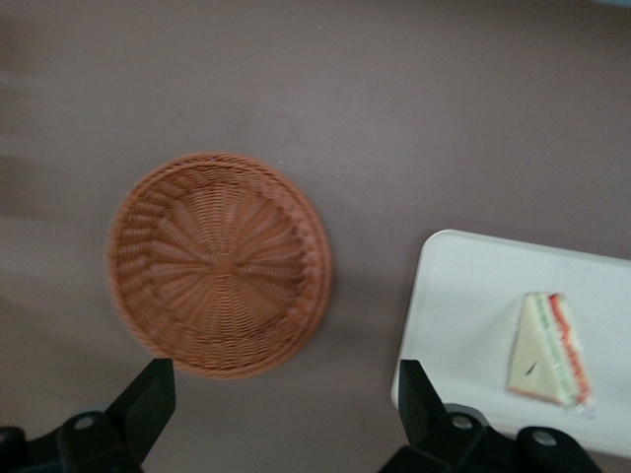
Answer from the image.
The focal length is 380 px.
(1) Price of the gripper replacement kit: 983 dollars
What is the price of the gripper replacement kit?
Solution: 983 dollars
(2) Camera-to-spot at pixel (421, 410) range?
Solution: 5 in
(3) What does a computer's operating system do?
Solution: It manages the computer's hardware and lets other programs run on it.
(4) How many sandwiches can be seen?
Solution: One
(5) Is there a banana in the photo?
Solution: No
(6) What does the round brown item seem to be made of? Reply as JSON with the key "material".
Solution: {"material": "wicker"}
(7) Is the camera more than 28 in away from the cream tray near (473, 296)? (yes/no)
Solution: no
